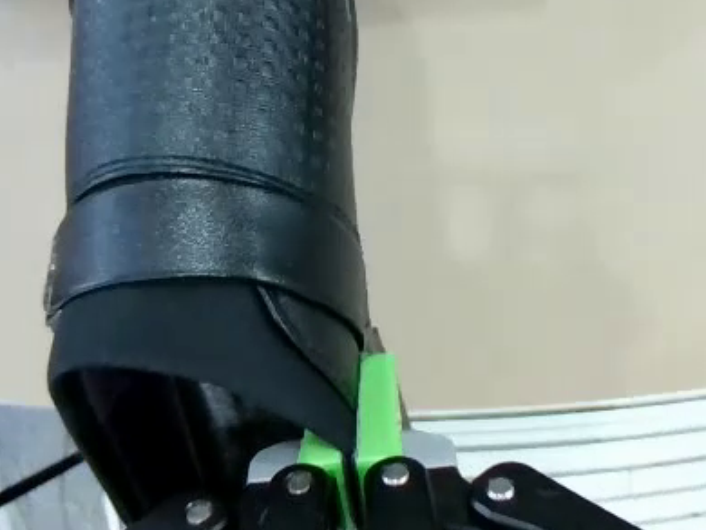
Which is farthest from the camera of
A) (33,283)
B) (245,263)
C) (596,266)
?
(33,283)

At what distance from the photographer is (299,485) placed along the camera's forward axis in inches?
4.32

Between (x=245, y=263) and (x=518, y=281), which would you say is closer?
(x=245, y=263)

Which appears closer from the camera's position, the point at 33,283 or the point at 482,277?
the point at 482,277

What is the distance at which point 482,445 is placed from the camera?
572 millimetres

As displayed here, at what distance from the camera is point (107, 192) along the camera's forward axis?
0.13 m

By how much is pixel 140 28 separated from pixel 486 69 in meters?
0.32

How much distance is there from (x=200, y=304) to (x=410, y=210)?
1.045ft

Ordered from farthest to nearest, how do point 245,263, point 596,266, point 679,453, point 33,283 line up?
point 679,453 > point 33,283 > point 596,266 > point 245,263

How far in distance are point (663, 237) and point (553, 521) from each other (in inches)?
13.96

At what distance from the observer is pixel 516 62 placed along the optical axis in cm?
40.5

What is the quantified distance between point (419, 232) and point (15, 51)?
0.36m

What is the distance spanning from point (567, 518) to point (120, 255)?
0.09 meters

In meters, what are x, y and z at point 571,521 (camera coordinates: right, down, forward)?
(0.034, 0.040, 0.093)

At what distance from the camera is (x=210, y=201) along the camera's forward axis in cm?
12.5

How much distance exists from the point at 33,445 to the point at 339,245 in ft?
5.64

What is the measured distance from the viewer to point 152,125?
128 millimetres

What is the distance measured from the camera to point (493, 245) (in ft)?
1.37

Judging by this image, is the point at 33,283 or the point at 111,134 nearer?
the point at 111,134

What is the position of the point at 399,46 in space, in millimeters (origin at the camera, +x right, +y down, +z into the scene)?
(31, -145, 418)

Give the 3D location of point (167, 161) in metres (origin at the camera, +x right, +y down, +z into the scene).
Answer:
(-0.037, -0.020, 0.126)

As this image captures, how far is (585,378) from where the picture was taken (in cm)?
41.5

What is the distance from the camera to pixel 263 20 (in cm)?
13.7
